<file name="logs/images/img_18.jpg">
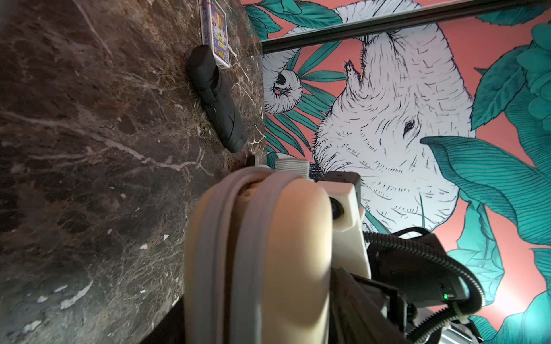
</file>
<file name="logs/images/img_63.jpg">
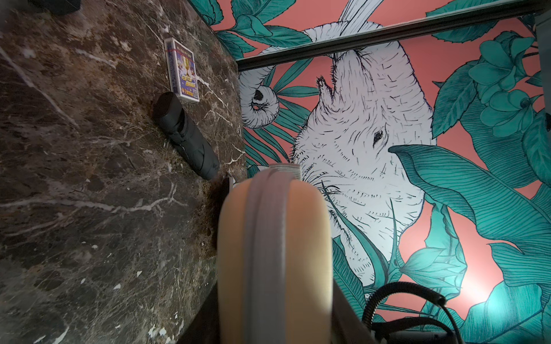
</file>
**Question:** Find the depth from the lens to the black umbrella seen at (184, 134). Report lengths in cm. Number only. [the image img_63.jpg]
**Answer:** 30.4

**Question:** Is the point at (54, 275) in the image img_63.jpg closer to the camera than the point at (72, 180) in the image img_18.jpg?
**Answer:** No.

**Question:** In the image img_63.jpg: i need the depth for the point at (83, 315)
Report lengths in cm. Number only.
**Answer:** 18.8

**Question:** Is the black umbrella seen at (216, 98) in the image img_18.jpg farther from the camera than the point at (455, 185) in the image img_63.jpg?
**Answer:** No.

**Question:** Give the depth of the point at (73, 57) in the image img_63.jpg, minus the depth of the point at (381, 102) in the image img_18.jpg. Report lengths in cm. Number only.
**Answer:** -46.7

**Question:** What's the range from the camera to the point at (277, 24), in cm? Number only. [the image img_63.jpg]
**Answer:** 59.1

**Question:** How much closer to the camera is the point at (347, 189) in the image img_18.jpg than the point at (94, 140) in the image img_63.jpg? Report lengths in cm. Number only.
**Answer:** 6.8

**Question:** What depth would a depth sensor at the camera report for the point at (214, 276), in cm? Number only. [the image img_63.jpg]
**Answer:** 42.6

